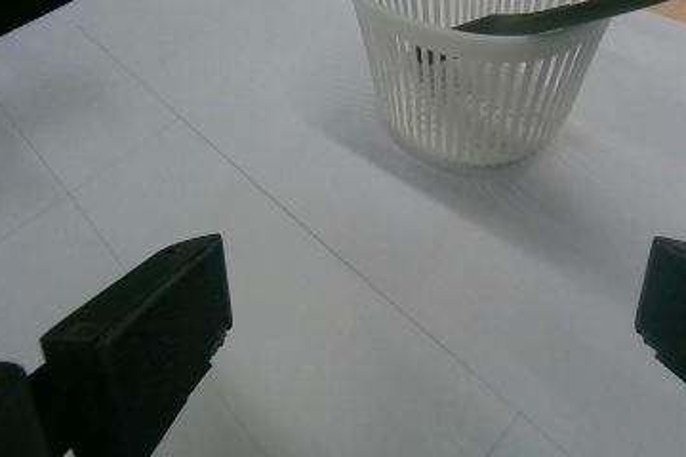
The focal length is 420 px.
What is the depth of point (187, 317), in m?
0.074
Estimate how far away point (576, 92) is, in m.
0.227
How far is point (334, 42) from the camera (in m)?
0.341
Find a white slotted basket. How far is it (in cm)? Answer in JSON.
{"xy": [477, 90], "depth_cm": 20.0}
